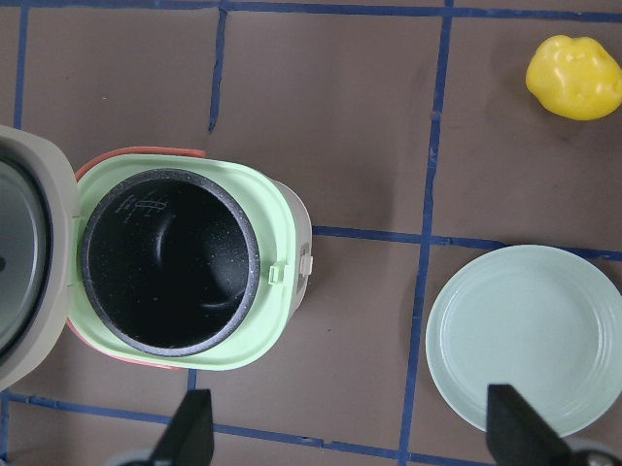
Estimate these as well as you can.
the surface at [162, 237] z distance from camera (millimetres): 432
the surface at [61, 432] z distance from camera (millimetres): 545
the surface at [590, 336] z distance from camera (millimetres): 451
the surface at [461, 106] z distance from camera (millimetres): 467
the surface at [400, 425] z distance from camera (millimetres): 490
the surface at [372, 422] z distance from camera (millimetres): 494
